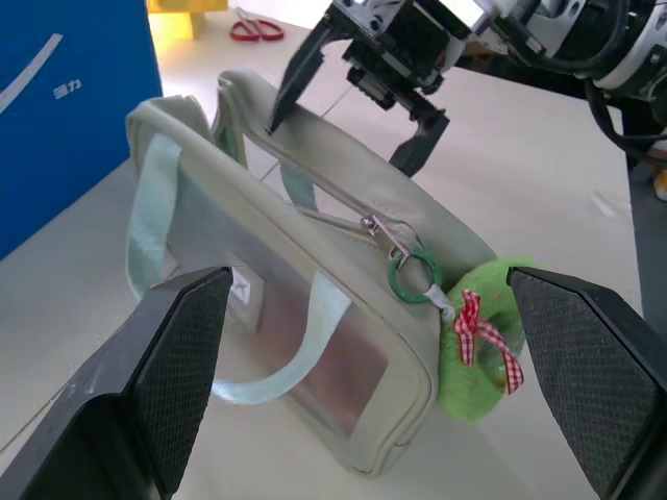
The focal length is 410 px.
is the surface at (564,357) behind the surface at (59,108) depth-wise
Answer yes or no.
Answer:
no
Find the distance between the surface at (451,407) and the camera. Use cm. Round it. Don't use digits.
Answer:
eighteen centimetres
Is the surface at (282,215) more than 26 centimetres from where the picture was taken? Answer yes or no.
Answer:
no
